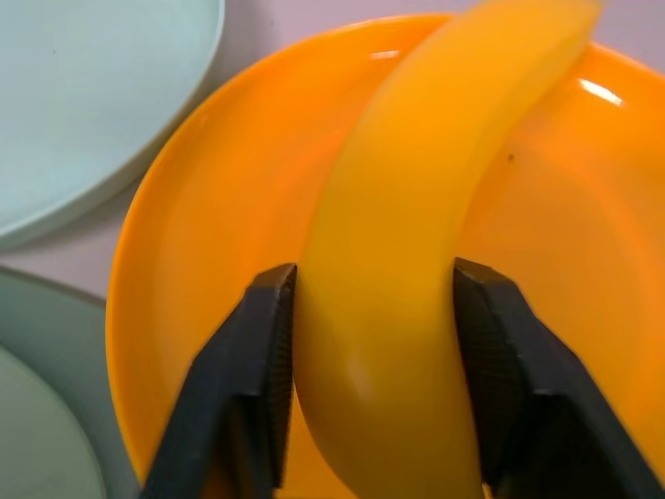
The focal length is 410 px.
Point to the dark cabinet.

No dark cabinet in view, so I can't say.

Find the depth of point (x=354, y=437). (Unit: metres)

roughly 0.079 metres

